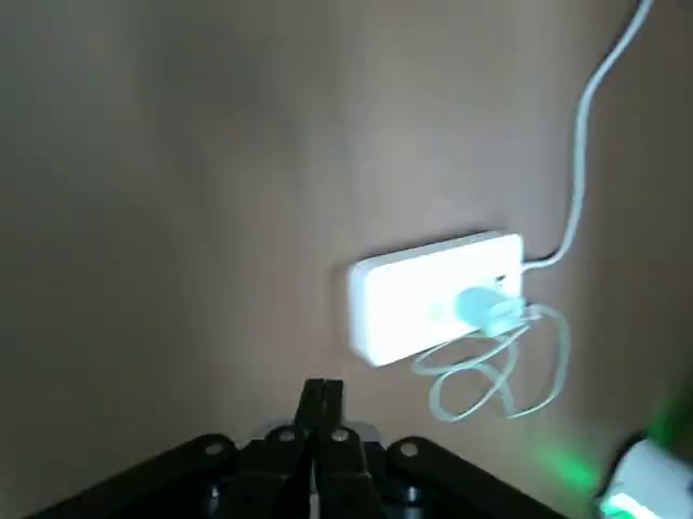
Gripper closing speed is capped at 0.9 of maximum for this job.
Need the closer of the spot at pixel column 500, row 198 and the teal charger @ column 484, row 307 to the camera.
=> The teal charger @ column 484, row 307
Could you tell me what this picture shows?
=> A black gripper points toward a white power strip with a plug and a looped cable on a plain brownish surface, with a white object and a green glow at the lower right.
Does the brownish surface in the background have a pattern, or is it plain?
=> It looks plain.
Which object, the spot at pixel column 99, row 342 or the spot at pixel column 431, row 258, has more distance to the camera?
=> The spot at pixel column 431, row 258
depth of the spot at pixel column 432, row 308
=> 36.4 centimetres
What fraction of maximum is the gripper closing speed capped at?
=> 0.9 of maximum
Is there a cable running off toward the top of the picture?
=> Yes, there is.
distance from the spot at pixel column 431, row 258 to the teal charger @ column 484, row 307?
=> 6.3 centimetres
